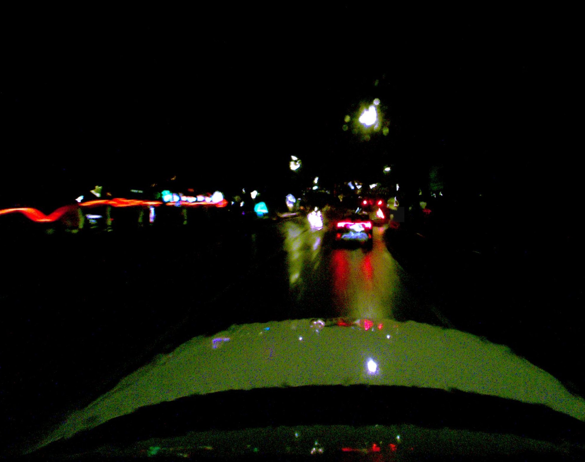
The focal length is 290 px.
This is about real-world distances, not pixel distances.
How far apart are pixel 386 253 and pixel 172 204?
3735 cm

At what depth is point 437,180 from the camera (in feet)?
29.0

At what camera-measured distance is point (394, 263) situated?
8.67 m

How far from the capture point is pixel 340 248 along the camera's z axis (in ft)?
40.9

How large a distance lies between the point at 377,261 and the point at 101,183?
50.9 ft

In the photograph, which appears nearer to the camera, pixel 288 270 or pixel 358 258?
pixel 288 270

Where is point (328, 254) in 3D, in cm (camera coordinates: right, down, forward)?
(131, 85, 1034)

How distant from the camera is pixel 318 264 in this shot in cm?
841

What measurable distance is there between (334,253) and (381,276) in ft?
12.6

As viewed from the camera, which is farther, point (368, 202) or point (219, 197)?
point (219, 197)

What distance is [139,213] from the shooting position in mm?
50465

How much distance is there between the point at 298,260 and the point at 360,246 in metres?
4.01

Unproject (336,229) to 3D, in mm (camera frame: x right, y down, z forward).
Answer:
(1941, -36, 12599)

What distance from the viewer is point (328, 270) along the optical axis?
292 inches

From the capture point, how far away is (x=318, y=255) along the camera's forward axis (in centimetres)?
1021

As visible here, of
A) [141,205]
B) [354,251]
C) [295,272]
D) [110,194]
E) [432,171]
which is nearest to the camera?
[295,272]

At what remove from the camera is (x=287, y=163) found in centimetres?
4382

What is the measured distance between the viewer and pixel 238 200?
87.8 ft

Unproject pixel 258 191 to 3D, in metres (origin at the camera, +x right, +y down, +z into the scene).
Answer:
(-4.45, -5.21, 39.34)

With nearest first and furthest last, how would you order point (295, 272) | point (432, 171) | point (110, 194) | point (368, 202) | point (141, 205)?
point (295, 272) → point (432, 171) → point (110, 194) → point (368, 202) → point (141, 205)

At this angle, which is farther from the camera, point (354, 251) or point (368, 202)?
point (368, 202)

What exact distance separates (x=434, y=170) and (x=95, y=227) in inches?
674

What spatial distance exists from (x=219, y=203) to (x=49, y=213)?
19.8 meters
